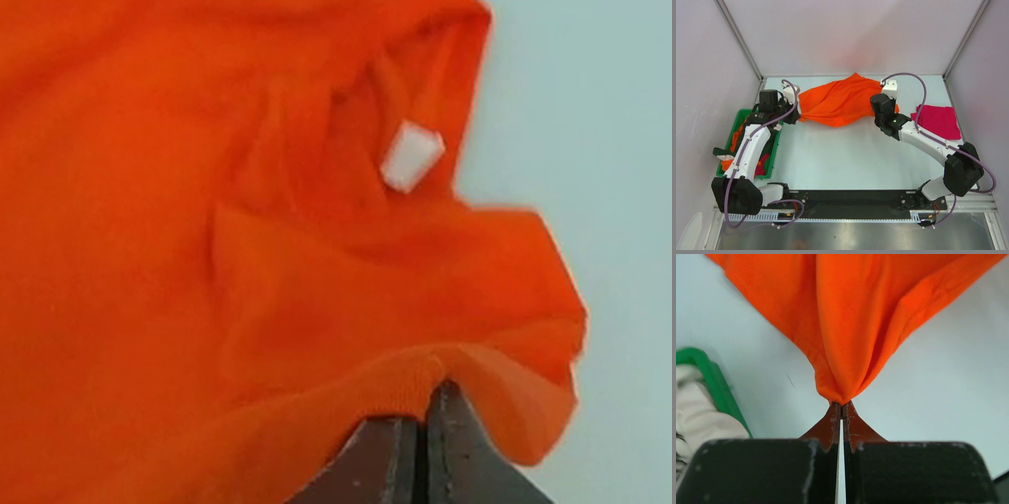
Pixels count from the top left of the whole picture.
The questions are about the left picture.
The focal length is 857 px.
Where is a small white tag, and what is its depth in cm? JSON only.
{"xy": [411, 156], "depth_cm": 38.0}
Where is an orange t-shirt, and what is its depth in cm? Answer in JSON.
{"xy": [29, 213], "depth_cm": 35.1}
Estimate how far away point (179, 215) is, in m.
0.36
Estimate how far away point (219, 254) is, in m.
0.35
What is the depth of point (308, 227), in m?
0.36
